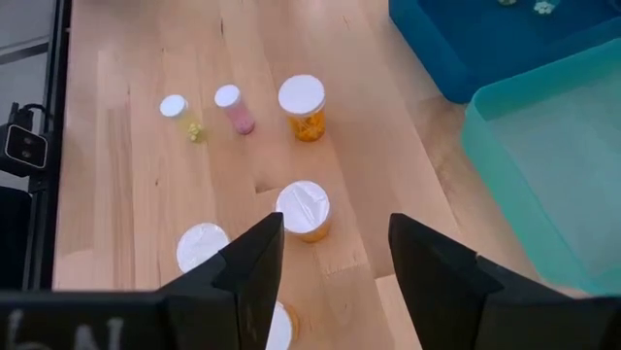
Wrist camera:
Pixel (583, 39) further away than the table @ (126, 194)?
No

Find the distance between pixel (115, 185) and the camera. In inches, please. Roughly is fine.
15

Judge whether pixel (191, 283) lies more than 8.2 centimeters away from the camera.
No

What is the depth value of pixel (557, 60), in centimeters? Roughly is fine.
30

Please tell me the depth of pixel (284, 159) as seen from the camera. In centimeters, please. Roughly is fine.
36

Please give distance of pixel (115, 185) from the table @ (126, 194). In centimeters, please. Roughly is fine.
2

